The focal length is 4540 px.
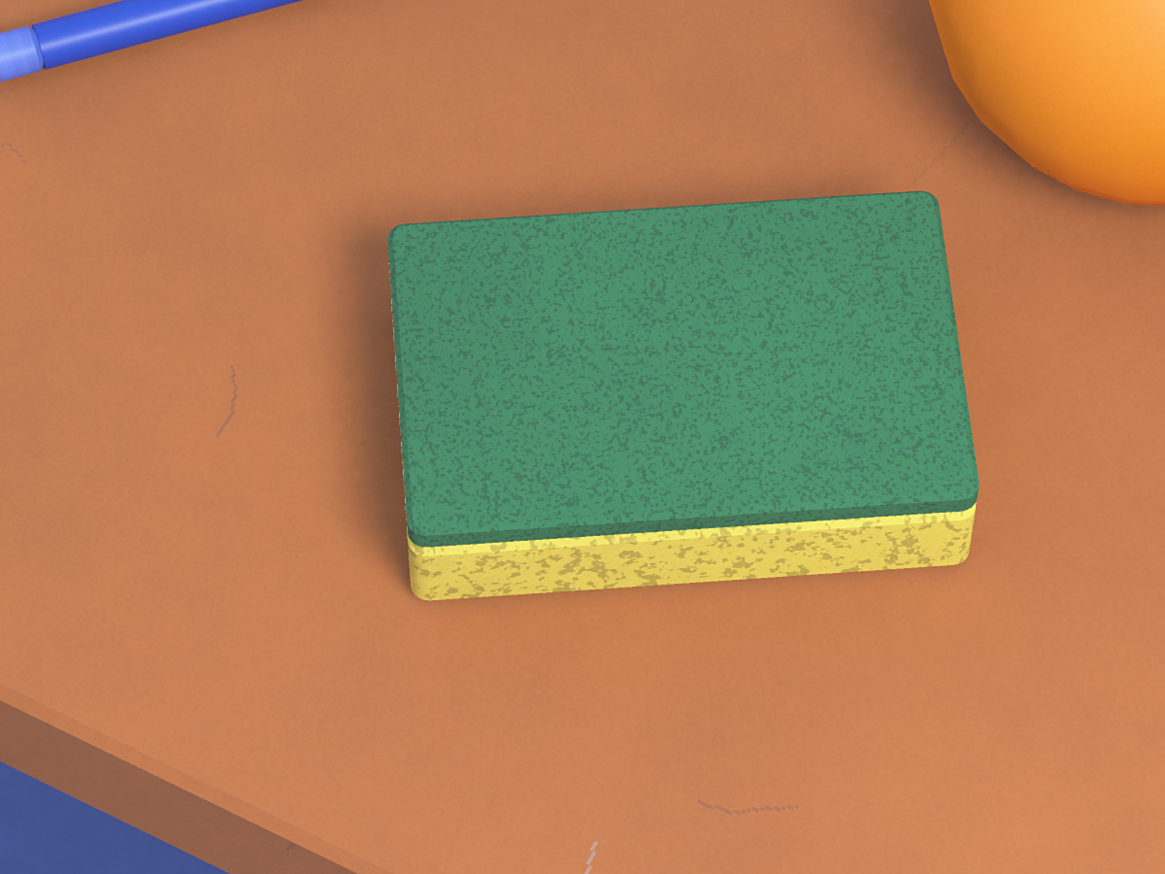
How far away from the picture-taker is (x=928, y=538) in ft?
2.554

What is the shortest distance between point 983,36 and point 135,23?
0.161 meters

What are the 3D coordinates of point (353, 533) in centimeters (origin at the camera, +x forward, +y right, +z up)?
(79.2, -4.0, -1.7)

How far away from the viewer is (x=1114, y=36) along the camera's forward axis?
2.530 ft

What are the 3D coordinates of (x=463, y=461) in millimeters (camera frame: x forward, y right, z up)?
(770, -20, -4)

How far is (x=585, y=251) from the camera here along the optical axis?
79.2cm

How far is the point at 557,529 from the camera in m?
0.766

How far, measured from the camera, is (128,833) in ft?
5.610

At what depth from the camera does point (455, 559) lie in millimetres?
772

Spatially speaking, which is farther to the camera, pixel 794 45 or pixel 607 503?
pixel 794 45

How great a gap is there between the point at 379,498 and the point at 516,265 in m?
0.048

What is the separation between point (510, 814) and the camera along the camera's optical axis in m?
0.764

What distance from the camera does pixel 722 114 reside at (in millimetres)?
838

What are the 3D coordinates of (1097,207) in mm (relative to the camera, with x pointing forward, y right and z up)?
(828, 94, 42)

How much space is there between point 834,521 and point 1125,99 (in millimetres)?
88

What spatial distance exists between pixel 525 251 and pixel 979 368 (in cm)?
8.5

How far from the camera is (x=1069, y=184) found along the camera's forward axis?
80.9 centimetres

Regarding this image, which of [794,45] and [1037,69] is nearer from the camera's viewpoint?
[1037,69]

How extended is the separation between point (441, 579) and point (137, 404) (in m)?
0.069

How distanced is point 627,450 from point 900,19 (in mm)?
123
